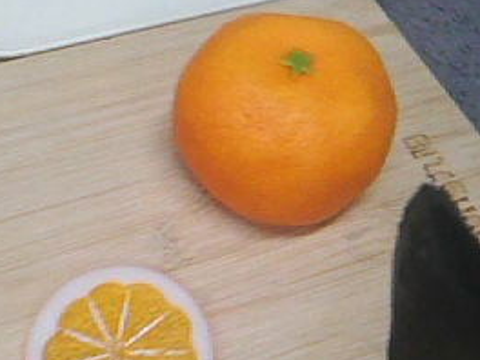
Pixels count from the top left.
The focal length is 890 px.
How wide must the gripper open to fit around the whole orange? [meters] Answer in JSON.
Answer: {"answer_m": 0.07}
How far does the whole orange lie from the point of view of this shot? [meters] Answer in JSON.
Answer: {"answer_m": 0.28}
